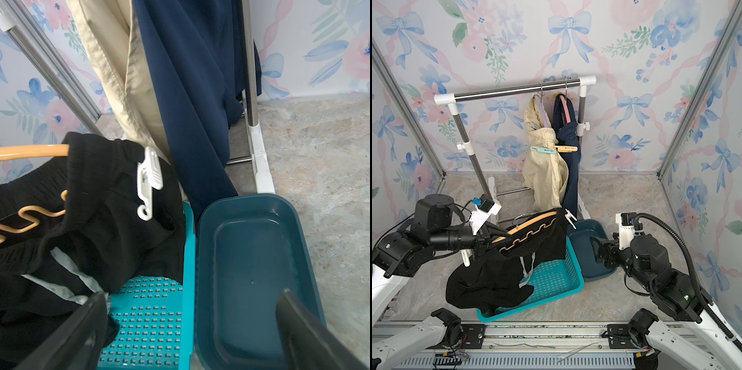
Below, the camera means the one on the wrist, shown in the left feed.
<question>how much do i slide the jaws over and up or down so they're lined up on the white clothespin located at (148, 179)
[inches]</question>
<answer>1.9 inches to the left, 0.1 inches up</answer>
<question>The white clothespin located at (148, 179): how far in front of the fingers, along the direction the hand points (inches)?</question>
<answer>4.8 inches</answer>
